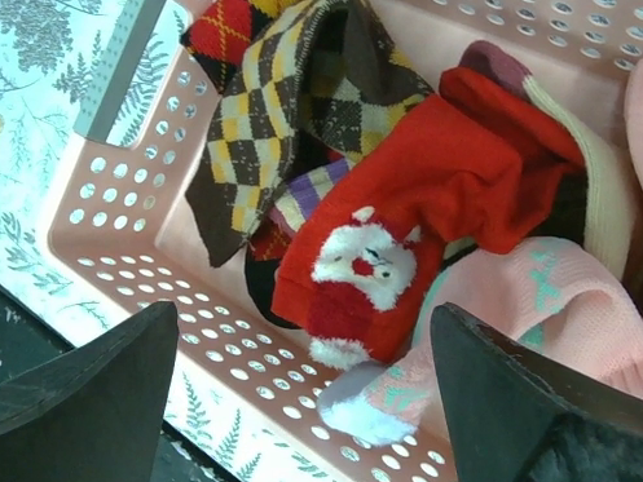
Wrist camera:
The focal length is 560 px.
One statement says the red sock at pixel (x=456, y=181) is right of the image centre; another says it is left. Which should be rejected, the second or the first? the second
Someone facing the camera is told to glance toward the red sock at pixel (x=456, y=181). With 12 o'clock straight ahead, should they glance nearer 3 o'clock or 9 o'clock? 9 o'clock
